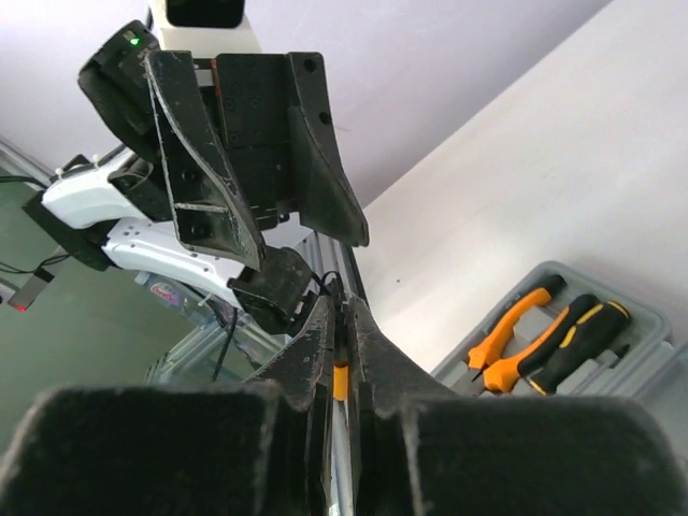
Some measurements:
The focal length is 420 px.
| the surface at (x=436, y=261) camera range | 0.511 metres. |
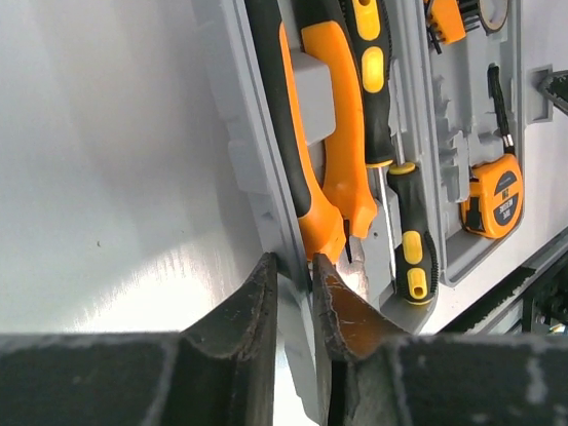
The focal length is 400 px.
| the surface at (x=267, y=63) camera range | 0.132 metres. |
